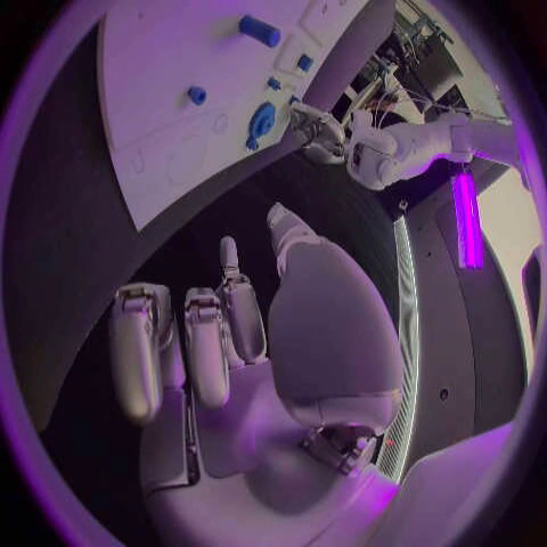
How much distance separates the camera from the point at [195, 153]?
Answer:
~16.8 centimeters
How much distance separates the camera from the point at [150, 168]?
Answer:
~12.2 centimeters
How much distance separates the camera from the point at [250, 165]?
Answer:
~36.2 centimeters
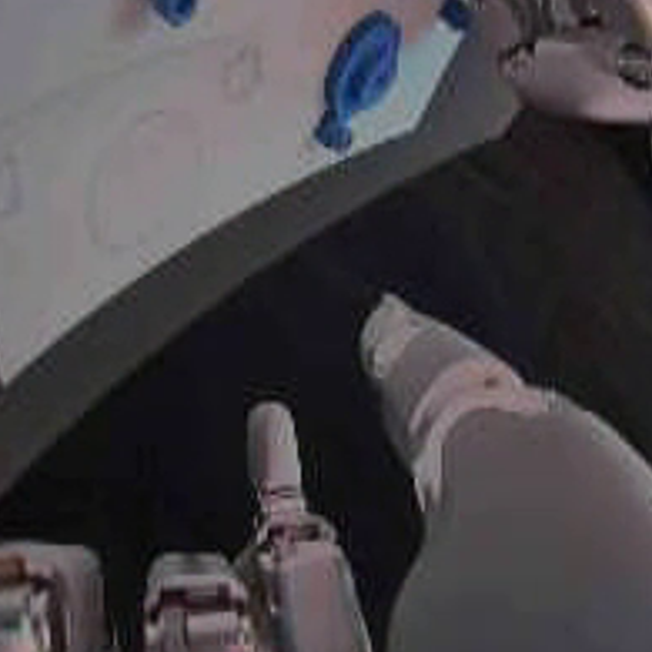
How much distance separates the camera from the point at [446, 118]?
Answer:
~52.0 centimeters
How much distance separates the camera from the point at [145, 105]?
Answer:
~18.5 centimeters
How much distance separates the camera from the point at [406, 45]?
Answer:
~32.5 centimeters
